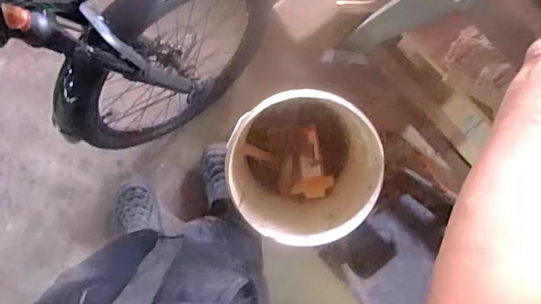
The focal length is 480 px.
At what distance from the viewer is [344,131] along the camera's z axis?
3.842 feet

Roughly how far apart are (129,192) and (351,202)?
56.2cm

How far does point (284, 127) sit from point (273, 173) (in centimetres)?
11.8

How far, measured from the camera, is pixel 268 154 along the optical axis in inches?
47.37

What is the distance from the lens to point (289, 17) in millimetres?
1078

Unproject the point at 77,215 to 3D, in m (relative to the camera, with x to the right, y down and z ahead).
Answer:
(-0.510, 0.168, 1.274)

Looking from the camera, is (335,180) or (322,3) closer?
(322,3)

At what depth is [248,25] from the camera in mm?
1128

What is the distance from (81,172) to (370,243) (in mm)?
751

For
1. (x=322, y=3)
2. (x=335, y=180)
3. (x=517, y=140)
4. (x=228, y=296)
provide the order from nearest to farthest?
1. (x=517, y=140)
2. (x=228, y=296)
3. (x=322, y=3)
4. (x=335, y=180)

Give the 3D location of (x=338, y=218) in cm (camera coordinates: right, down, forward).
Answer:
(14.3, 14.0, 101.1)

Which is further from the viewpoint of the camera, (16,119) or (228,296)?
(16,119)

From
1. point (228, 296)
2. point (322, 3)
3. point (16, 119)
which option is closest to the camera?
point (228, 296)

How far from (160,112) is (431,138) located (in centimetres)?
68.0

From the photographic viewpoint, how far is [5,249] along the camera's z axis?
1.275 m

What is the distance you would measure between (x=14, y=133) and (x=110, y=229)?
0.376 meters

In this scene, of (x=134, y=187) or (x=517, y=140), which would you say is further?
(x=134, y=187)

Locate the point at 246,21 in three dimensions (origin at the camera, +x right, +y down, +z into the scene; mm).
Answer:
(-54, -292, 1076)

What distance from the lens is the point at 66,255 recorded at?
4.232 ft

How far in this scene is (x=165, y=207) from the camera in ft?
4.175

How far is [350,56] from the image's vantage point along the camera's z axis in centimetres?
121.9

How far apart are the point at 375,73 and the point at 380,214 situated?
35.5 cm

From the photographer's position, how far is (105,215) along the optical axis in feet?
4.193
